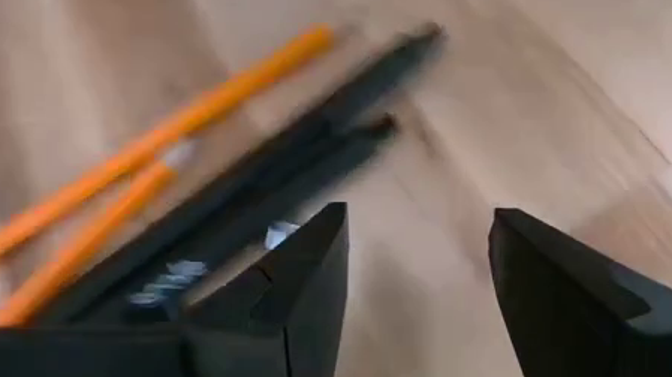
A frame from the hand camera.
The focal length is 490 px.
- to point at the pencil at <217, 100> how must the gripper move in left right and up down
Answer in centimetres. Count right and up as positive.
= -6.0, 1.4
- How much reach is still needed along the approach axis to get level with the pencil at <217, 100>? Answer in centimetres.
= 4.6
